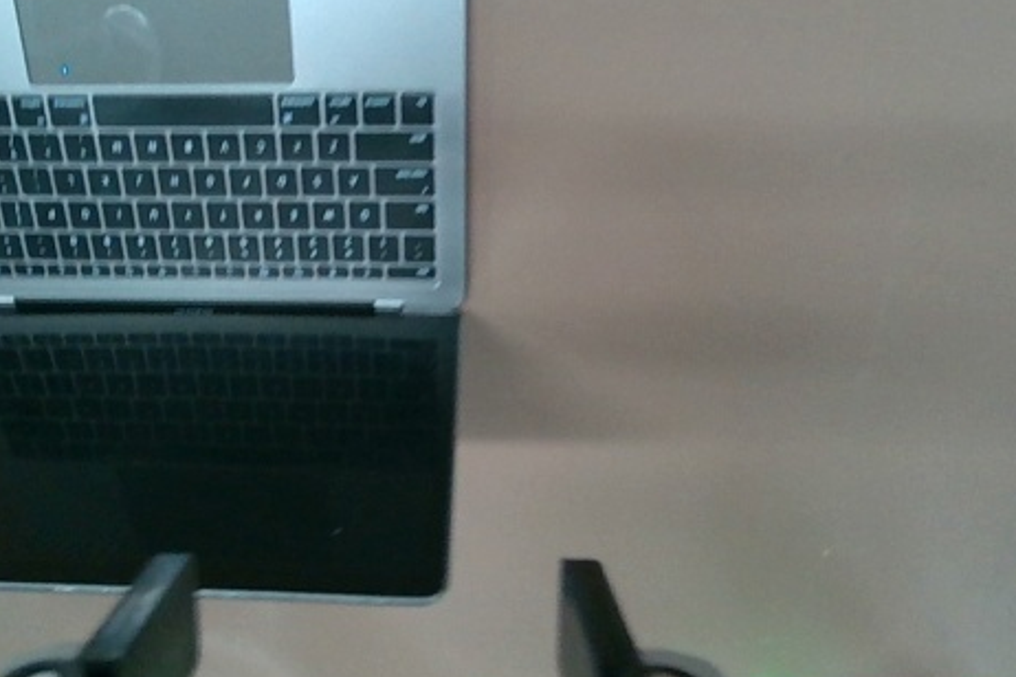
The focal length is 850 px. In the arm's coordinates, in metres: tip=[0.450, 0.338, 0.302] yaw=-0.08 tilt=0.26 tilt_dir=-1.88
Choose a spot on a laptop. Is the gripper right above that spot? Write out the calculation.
Laptop: pixel (177, 115)
Where the gripper would land: (445, 189)
Offset right in the picture: about -0.137 m
Offset up in the picture: about 0.039 m
Picture right, in the arm's axes = (cos(yaw), sin(yaw)) = (cos(-0.08), sin(-0.08)) = (0.997, -0.080)
Picture up, in the arm's axes = (-sin(yaw), cos(yaw)) = (0.080, 0.997)
Move = offset right * picture right + offset up * picture up = -0.137 * (0.997, -0.080) + 0.039 * (0.080, 0.997) = (-0.133, 0.050) m
Goal = tip + move = (0.450, 0.338) + (-0.133, 0.050) = (0.317, 0.388) m
Length of the move = sqrt((-0.133)^2 + 0.050^2) = 0.142 m
Lined up (within 0.02 m)? 0.142 >= 0.02, so no
